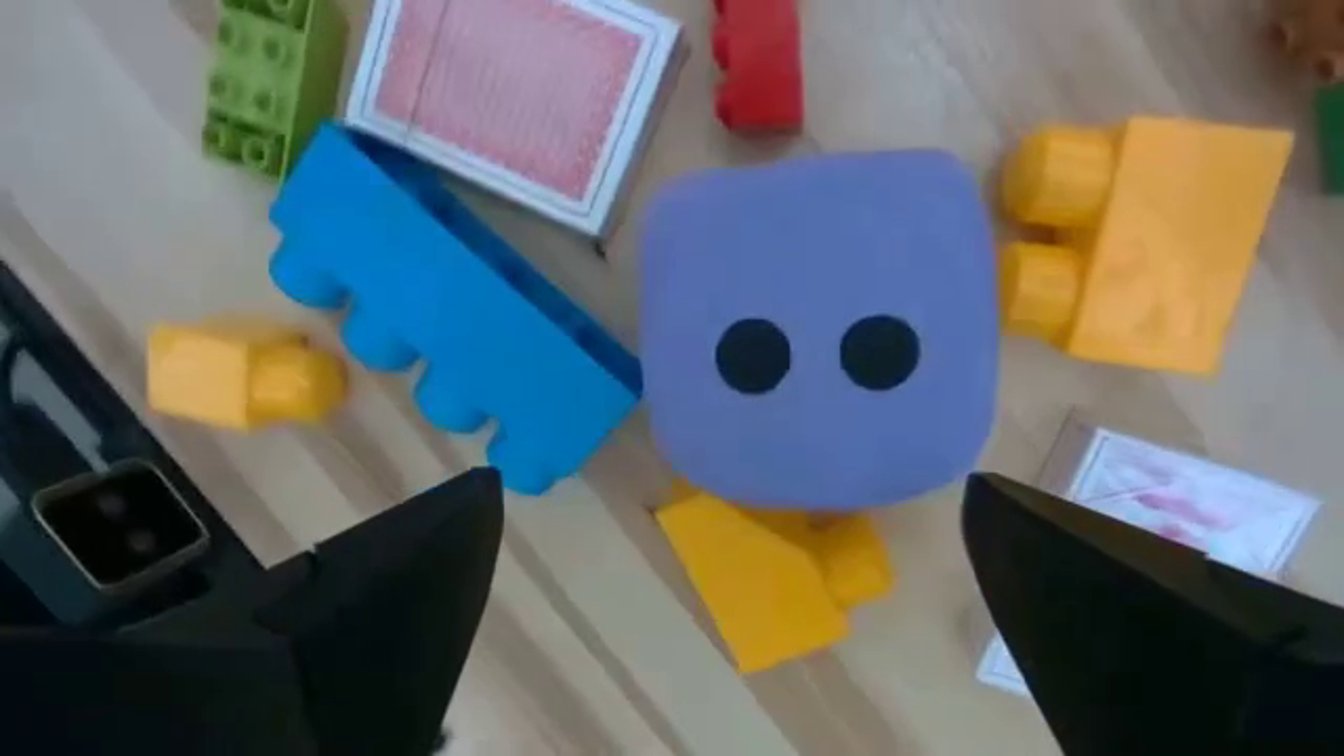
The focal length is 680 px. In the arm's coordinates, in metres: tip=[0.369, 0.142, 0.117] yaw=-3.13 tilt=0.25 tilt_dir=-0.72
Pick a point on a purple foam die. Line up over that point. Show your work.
Purple foam die: at (817, 360)
Where the gripper would land: (760, 422)
Error right in the image ~ 0.012 m
Error up in the image ~ 0.015 m
Image right, in the arm's axes = (cos(yaw), sin(yaw)) = (cos(-3.13), sin(-3.13)) = (-1.000, -0.012)
Image up, in the arm's axes = (-sin(yaw), cos(yaw)) = (0.012, -1.000)
Move = error right * image right + error up * image up = 0.012 * (-1.000, -0.012) + 0.015 * (0.012, -1.000) = (-0.012, -0.015) m
Goal = tip + move = (0.369, 0.142) + (-0.012, -0.015) = (0.357, 0.127) m
Distance to move = sqrt((-0.012)**2 + (-0.015)**2) = 0.019 m
Lined up before the move (within 0.02 m)? 0.019 < 0.02, so yes
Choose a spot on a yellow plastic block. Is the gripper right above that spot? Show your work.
Yellow plastic block: at (1147, 232)
Where the gripper would land: (760, 422)
Error right in the image ~ 0.097 m
Error up in the image ~ 0.044 m
Image right, in the arm's axes = (cos(yaw), sin(yaw)) = (cos(-3.13), sin(-3.13)) = (-1.000, -0.012)
Image up, in the arm's axes = (-sin(yaw), cos(yaw)) = (0.012, -1.000)
Move = error right * image right + error up * image up = 0.097 * (-1.000, -0.012) + 0.044 * (0.012, -1.000) = (-0.096, -0.045) m
Goal = tip + move = (0.369, 0.142) + (-0.096, -0.045) = (0.273, 0.097) m
Distance to move = sqrt((-0.096)**2 + (-0.045)**2) = 0.106 m
Lined up (within 0.02 m)? 0.106 >= 0.02, so no
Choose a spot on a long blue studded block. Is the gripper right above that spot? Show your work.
Long blue studded block: at (454, 345)
Where the gripper would land: (760, 422)
Error right in the image ~ -0.100 m
Error up in the image ~ 0.009 m
Image right, in the arm's axes = (cos(yaw), sin(yaw)) = (cos(-3.13), sin(-3.13)) = (-1.000, -0.012)
Image up, in the arm's axes = (-sin(yaw), cos(yaw)) = (0.012, -1.000)
Move = error right * image right + error up * image up = -0.100 * (-1.000, -0.012) + 0.009 * (0.012, -1.000) = (0.100, -0.008) m
Goal = tip + move = (0.369, 0.142) + (0.100, -0.008) = (0.469, 0.134) m
Distance to move = sqrt(0.100**2 + (-0.008)**2) = 0.100 m
Lined up (within 0.02 m)? 0.100 >= 0.02, so no
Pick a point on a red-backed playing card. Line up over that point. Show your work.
Red-backed playing card: at (515, 95)
Where the gripper would land: (760, 422)
Error right in the image ~ -0.079 m
Error up in the image ~ 0.085 m
Image right, in the arm's axes = (cos(yaw), sin(yaw)) = (cos(-3.13), sin(-3.13)) = (-1.000, -0.012)
Image up, in the arm's axes = (-sin(yaw), cos(yaw)) = (0.012, -1.000)
Move = error right * image right + error up * image up = -0.079 * (-1.000, -0.012) + 0.085 * (0.012, -1.000) = (0.080, -0.084) m
Goal = tip + move = (0.369, 0.142) + (0.080, -0.084) = (0.449, 0.058) m
Distance to move = sqrt(0.080**2 + (-0.084)**2) = 0.116 m
Lined up before the move (within 0.02 m)? 0.116 >= 0.02, so no
